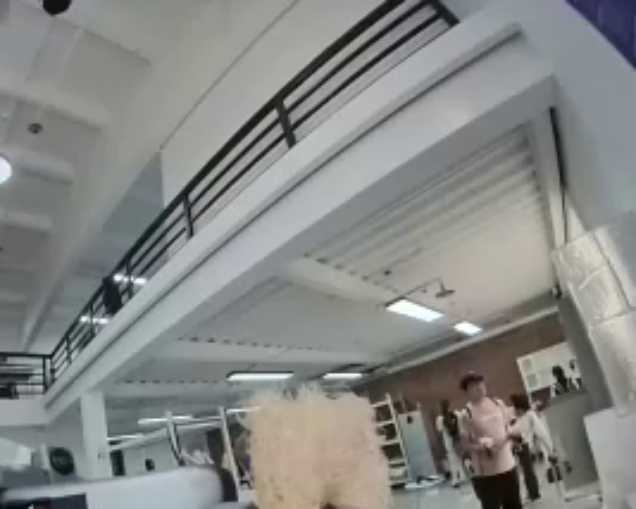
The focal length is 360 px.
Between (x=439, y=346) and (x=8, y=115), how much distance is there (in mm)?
7617

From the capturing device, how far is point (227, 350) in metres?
4.240

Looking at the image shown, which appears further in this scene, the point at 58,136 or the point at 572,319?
the point at 58,136

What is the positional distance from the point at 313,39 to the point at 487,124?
2.044 meters

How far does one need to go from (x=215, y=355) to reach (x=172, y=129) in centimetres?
276.8

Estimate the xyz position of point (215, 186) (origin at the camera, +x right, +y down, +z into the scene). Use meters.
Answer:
(-0.899, -0.618, 3.150)

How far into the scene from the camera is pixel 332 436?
0.103 m

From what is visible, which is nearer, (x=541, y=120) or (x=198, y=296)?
(x=541, y=120)

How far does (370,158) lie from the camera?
1.909m

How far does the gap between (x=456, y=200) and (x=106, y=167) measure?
4.318 m

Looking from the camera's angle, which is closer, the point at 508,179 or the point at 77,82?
the point at 508,179

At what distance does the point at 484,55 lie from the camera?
162.5cm

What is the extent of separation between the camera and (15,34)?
121.28 inches

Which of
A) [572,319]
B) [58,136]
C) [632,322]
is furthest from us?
[58,136]

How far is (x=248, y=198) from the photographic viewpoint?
2.310m

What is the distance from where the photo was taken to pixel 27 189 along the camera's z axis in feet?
15.115

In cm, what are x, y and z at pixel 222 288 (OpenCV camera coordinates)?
(-67.5, 23.5, 248.8)

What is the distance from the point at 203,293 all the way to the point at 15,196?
447.4 centimetres

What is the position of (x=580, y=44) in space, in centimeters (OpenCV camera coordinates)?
(82.4, -69.8, 96.6)

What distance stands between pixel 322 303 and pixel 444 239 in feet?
4.671

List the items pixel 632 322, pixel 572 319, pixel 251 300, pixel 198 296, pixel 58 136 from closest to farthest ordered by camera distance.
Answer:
pixel 632 322 → pixel 572 319 → pixel 198 296 → pixel 251 300 → pixel 58 136

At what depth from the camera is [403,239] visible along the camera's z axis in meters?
3.097

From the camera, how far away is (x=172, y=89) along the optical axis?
4.008m
